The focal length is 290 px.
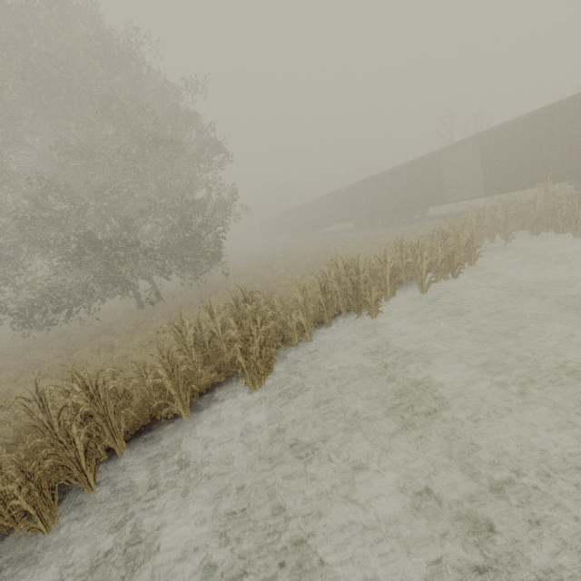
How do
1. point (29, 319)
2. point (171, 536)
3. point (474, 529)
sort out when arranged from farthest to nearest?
point (29, 319) > point (171, 536) > point (474, 529)

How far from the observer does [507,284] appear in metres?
9.52

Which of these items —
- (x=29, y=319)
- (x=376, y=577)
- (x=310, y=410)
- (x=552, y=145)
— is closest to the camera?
(x=376, y=577)

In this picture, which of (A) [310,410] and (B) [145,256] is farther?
(B) [145,256]

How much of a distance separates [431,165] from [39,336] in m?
30.2

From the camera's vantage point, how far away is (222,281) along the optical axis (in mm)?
22375

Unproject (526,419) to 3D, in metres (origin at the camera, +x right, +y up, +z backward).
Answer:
(3.77, -2.06, -4.62)

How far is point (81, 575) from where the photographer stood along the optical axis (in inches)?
151

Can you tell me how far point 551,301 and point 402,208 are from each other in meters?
18.4

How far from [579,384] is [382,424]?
3.44 metres

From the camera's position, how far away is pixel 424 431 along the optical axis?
486 centimetres

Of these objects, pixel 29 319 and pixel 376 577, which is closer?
pixel 376 577

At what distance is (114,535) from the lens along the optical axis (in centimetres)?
427

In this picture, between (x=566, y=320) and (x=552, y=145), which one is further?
(x=552, y=145)

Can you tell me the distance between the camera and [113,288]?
15867 mm

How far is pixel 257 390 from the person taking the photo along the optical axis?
6.76m

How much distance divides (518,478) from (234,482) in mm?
4044

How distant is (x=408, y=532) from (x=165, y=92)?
23429 millimetres

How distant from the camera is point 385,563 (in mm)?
3268

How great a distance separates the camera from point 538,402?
4887 mm

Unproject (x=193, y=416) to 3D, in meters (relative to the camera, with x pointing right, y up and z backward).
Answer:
(-2.18, -2.83, -6.54)

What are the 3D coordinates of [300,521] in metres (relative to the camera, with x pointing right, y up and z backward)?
(0.14, -3.11, -3.90)
